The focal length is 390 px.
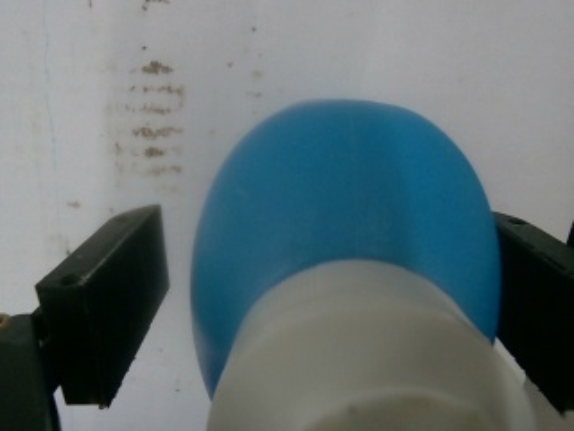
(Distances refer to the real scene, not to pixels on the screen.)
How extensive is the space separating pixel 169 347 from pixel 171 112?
5.85 inches

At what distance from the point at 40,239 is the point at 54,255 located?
13 mm

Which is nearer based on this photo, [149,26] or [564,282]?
[564,282]

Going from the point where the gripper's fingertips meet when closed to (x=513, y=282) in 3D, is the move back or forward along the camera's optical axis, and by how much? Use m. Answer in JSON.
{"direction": "back", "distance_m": 0.027}

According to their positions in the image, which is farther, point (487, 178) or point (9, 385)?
point (487, 178)

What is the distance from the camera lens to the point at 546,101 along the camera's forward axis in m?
0.21

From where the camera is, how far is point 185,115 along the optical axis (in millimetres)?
213

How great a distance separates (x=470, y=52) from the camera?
0.660 ft

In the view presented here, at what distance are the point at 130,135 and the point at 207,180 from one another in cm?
5.0

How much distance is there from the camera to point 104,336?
0.239 ft

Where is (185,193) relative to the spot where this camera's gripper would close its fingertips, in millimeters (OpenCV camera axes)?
(-65, -21, 111)

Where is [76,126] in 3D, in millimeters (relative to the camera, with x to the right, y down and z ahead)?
(-120, -51, 217)

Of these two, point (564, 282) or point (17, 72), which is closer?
point (564, 282)

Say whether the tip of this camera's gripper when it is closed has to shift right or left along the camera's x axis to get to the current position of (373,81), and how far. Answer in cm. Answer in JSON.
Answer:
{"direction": "right", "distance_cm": 4.0}

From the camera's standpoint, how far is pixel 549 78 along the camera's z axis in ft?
0.67

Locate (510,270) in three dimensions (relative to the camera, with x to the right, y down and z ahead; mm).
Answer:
(50, 12, 88)

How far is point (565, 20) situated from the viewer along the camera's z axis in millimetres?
196

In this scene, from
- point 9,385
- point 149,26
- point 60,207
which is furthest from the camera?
point 60,207

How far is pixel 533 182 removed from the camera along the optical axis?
21.7 centimetres

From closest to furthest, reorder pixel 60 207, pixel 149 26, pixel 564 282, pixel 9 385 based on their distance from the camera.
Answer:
pixel 9 385 → pixel 564 282 → pixel 149 26 → pixel 60 207

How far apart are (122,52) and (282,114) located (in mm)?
93

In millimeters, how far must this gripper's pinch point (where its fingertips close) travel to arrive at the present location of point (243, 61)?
131

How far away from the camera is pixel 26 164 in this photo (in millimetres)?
223

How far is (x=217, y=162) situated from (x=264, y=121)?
0.116 feet

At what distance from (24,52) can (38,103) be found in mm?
27

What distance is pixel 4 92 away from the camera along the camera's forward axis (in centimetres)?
21.3

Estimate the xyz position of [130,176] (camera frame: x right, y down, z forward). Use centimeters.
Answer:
(-9.1, -2.2, 22.3)
